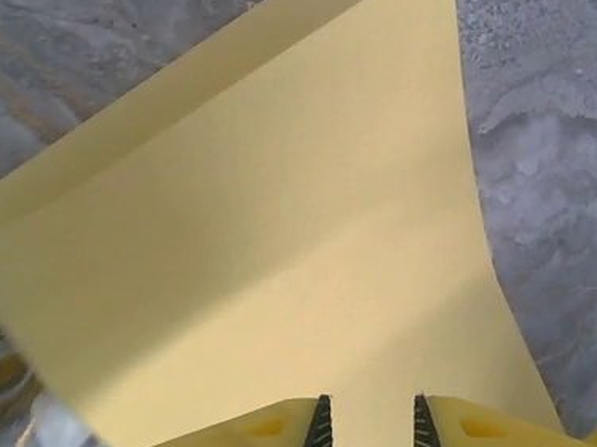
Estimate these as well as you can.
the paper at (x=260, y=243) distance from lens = 12.5 cm
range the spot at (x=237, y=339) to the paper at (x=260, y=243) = 1.9 cm
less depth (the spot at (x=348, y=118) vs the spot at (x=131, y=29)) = the spot at (x=131, y=29)
